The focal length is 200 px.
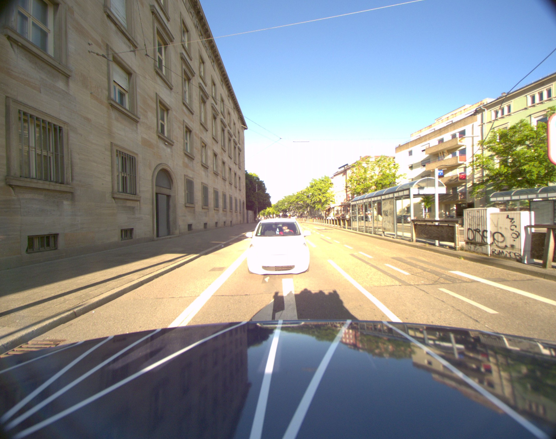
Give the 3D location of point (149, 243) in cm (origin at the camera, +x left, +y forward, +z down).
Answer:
(714, 1139, 135)

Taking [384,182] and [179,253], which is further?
[384,182]

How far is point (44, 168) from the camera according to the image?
640 cm

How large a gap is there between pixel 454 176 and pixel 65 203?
41347 mm

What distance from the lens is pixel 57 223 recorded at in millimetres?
6812

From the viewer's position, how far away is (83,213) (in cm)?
767

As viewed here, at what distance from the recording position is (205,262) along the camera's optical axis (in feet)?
26.1

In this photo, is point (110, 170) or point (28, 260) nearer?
point (28, 260)

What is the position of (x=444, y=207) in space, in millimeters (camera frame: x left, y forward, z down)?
(-27772, 33262, -1935)

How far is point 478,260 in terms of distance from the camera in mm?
6111

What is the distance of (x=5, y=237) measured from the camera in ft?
18.2

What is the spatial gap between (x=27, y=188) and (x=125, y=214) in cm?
382

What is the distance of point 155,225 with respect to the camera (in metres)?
11.9

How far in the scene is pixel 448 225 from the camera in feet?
23.5

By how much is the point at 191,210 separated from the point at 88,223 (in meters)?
8.82

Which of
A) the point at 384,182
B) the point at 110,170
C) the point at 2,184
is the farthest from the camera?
the point at 384,182

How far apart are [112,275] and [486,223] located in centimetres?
1099

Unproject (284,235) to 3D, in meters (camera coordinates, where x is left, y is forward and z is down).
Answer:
(-0.21, 6.57, 0.52)

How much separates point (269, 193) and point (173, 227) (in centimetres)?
4859

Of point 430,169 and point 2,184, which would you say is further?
point 430,169

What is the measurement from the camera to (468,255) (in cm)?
661

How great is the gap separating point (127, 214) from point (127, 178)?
1867 millimetres

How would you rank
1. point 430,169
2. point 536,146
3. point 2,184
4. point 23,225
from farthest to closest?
point 430,169, point 536,146, point 23,225, point 2,184
